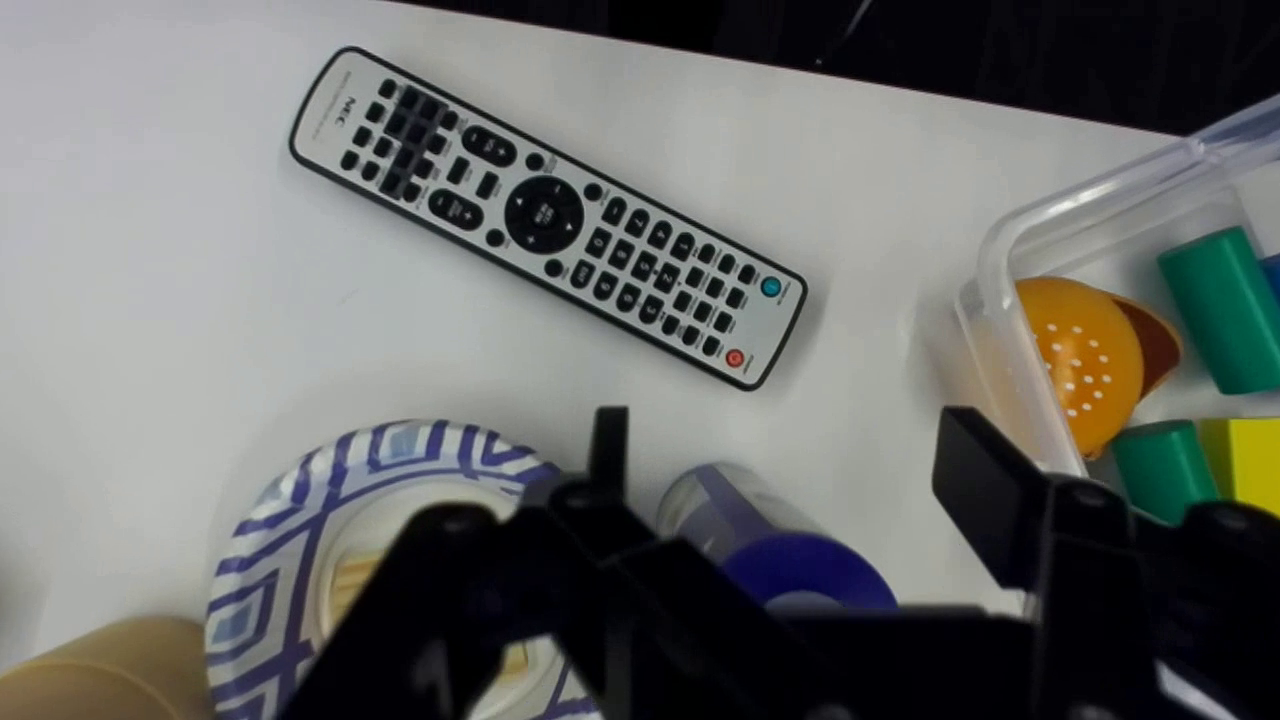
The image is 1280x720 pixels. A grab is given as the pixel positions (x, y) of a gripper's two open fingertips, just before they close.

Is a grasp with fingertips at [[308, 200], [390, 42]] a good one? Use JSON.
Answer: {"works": false, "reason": "off_balance"}

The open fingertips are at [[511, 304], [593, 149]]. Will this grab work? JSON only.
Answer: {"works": true}

